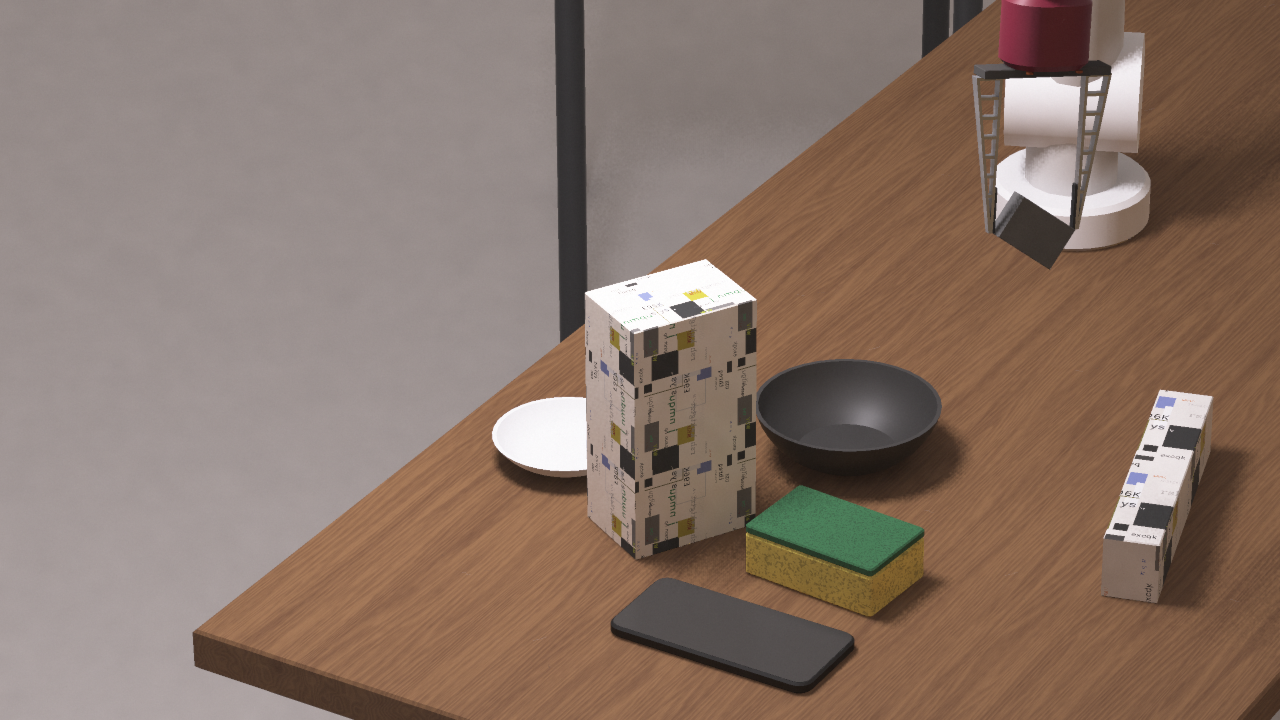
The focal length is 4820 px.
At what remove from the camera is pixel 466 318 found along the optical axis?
487.4 centimetres

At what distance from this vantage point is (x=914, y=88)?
383.6cm

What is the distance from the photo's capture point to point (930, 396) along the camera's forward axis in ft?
10.910

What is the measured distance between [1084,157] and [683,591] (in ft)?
1.967

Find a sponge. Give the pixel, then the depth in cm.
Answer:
(834, 550), 314.3 cm

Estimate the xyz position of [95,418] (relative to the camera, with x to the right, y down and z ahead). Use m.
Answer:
(-0.531, 0.057, 4.699)

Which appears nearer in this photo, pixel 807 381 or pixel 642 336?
pixel 642 336

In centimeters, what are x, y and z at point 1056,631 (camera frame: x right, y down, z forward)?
(27.0, 17.6, 312.5)

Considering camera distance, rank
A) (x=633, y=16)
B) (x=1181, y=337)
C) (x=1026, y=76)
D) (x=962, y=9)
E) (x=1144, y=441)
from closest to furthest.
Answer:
(x=1026, y=76) → (x=1144, y=441) → (x=1181, y=337) → (x=962, y=9) → (x=633, y=16)

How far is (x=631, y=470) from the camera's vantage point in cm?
317.6

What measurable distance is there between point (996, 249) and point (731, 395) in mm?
468

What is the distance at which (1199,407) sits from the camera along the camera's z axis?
329.1cm

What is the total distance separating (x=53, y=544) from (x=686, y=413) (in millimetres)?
1446

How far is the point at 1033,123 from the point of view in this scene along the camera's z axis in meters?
3.557

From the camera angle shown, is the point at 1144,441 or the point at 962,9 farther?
the point at 962,9

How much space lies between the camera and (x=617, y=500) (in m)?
3.207

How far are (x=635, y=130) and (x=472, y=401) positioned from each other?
62.0 centimetres

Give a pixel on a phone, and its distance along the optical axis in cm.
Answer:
(733,635), 310.8 cm

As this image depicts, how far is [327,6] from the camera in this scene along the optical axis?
5.536 metres
